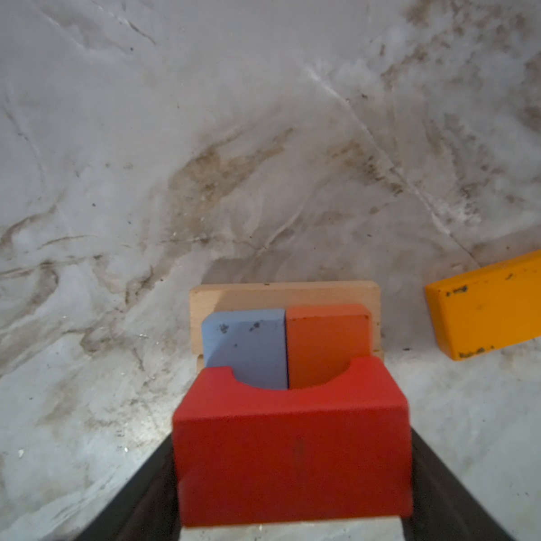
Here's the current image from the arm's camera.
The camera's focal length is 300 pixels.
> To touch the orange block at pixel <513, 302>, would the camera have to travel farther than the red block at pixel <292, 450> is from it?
yes
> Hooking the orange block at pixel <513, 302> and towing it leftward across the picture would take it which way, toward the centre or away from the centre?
toward the centre
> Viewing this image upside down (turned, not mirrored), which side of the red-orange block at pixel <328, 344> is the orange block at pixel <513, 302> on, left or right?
left
